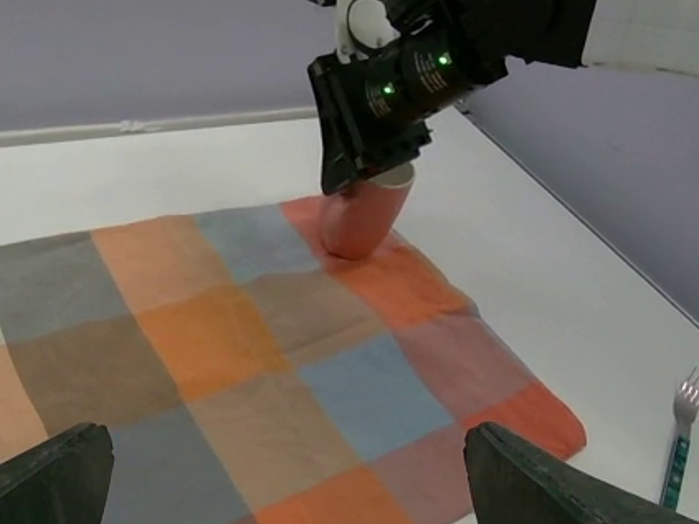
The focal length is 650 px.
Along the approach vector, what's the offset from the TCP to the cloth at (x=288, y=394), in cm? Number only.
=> 22.8
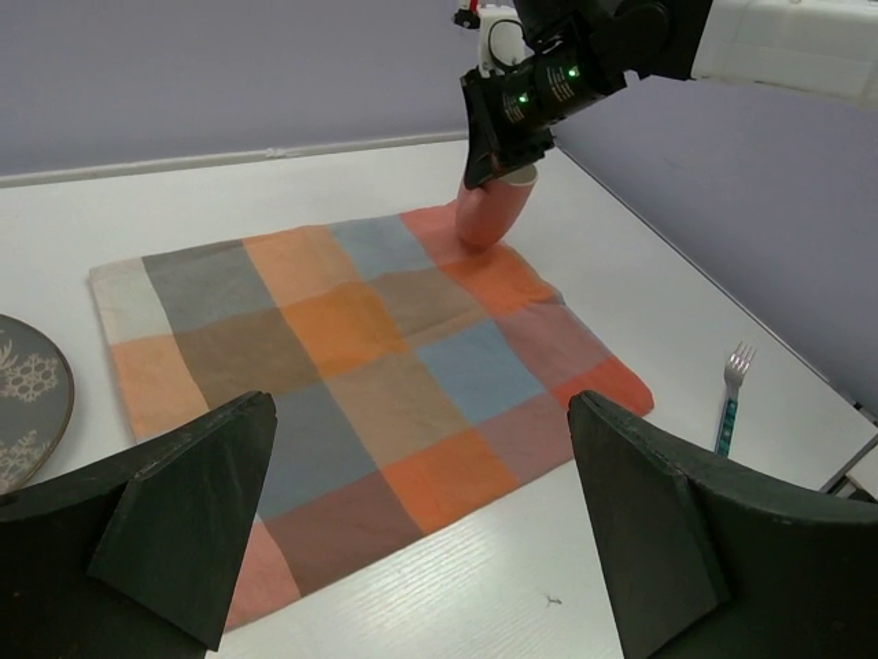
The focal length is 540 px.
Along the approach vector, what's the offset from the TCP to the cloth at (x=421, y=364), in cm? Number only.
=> 23.8
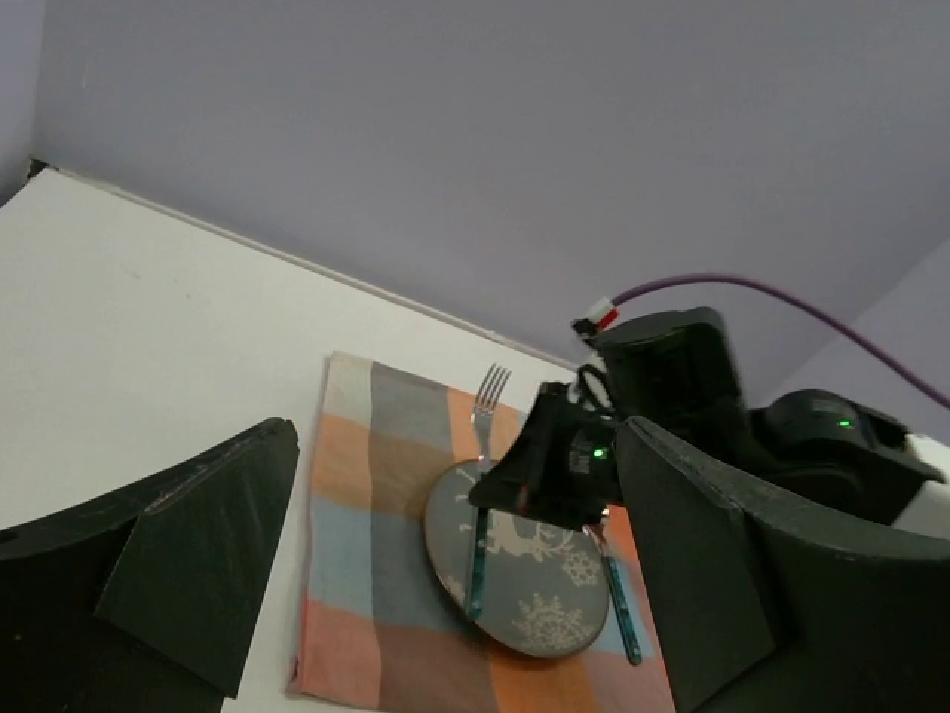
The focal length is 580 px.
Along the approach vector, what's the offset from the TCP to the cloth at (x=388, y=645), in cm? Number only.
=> 3.0
